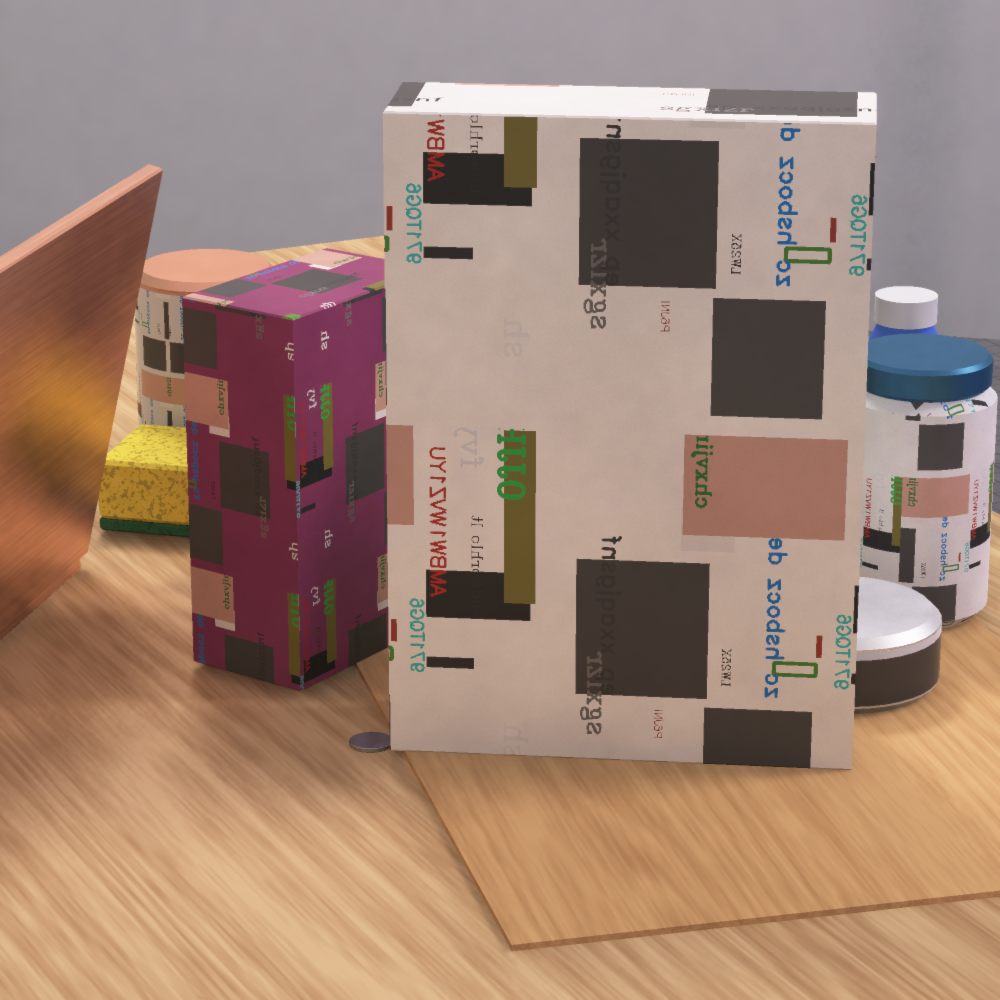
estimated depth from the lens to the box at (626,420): 1.34 m.
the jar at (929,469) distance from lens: 1.50 m.
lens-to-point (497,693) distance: 1.39 m.
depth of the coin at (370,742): 1.41 m.
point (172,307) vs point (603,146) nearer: Point (603,146).
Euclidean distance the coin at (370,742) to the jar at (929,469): 0.29 m.
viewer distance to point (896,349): 1.52 m.
